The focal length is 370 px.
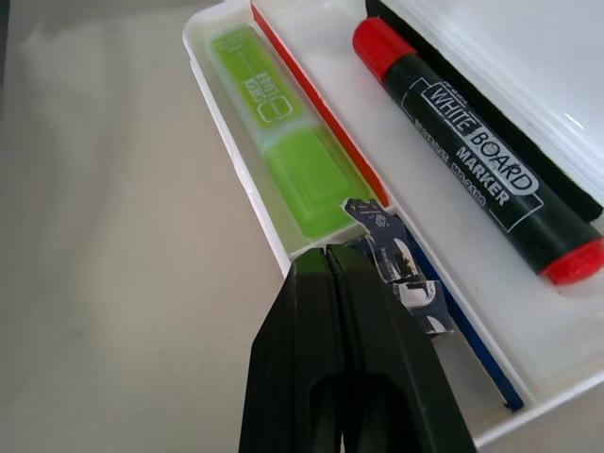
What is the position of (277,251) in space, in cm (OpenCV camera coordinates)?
(-0.6, 0.8, 12.0)

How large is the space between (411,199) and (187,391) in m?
0.098

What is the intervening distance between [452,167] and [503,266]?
0.113ft

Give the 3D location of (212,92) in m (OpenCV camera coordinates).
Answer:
(-0.034, -0.054, 0.150)

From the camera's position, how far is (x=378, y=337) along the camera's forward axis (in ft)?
0.202

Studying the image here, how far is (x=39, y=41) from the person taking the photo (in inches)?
9.61

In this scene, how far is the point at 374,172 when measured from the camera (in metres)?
0.118

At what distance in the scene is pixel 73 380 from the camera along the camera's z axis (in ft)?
0.425

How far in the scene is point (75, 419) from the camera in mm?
123

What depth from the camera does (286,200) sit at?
12.1cm

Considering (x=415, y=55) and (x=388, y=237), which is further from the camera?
(x=415, y=55)

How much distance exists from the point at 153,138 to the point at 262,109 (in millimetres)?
71

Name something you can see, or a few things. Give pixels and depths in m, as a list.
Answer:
- green marker (284, 142): 0.127 m

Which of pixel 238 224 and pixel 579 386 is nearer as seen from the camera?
pixel 579 386

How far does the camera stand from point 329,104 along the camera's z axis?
0.152 m

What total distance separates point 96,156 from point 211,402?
132 mm

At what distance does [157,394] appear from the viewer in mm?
122
